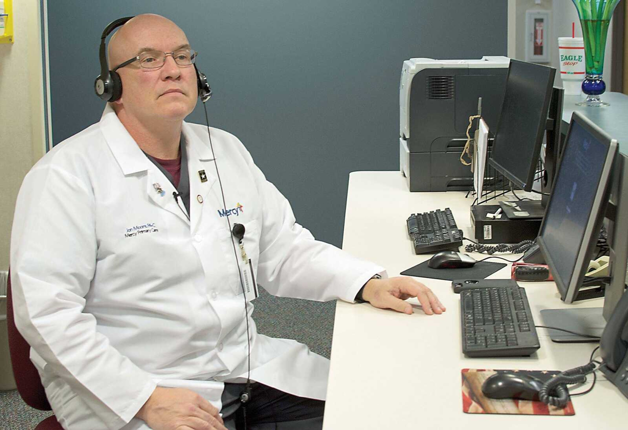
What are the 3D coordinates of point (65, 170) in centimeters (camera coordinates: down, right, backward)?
(-9, -52, -151)

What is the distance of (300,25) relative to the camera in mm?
3814

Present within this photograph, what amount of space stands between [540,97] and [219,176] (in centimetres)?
91

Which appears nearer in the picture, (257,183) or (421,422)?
(421,422)

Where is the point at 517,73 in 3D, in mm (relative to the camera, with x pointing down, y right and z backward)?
(-444, 638, -2246)

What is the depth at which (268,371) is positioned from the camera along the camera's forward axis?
65.4 inches

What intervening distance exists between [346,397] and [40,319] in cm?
61

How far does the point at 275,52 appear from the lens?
3854mm

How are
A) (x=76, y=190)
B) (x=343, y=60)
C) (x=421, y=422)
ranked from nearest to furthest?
(x=421, y=422) < (x=76, y=190) < (x=343, y=60)

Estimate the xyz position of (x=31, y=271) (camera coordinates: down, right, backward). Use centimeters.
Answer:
(11, -55, -139)

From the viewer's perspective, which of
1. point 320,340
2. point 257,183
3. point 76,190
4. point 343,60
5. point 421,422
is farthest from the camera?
point 343,60

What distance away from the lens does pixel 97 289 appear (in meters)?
1.51

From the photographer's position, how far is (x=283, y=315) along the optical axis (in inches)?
137

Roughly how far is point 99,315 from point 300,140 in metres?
2.54

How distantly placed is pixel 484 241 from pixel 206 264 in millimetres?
888

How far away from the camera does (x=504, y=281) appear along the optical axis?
5.70 feet

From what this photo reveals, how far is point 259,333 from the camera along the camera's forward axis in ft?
9.80

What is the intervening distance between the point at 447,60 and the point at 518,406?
2082mm

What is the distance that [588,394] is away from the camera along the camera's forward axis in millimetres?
1199

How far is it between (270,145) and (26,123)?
163 cm

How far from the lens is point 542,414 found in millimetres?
1139

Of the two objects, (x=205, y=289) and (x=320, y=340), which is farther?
(x=320, y=340)
